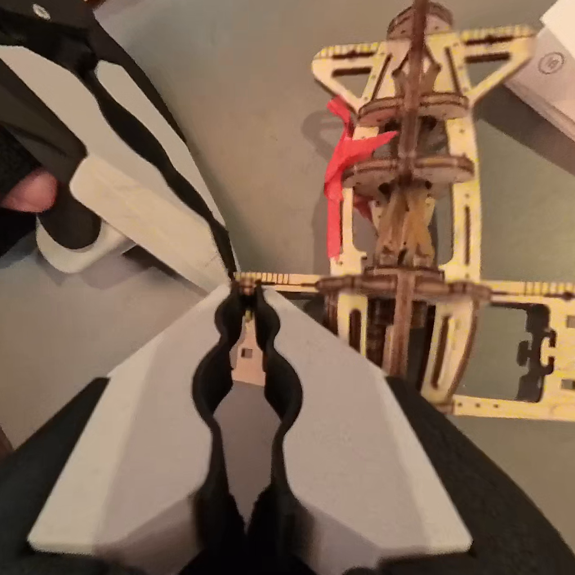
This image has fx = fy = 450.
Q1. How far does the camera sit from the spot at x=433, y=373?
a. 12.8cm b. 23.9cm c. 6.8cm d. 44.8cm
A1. a

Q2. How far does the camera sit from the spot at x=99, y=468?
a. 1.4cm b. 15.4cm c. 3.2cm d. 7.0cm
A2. d

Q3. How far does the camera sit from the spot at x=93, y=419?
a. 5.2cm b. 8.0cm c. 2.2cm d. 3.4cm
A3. b

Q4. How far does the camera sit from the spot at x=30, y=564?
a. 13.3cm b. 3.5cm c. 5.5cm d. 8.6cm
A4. c

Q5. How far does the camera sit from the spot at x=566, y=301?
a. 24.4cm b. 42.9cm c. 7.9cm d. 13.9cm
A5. d

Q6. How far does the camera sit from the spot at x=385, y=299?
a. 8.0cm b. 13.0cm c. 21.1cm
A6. b

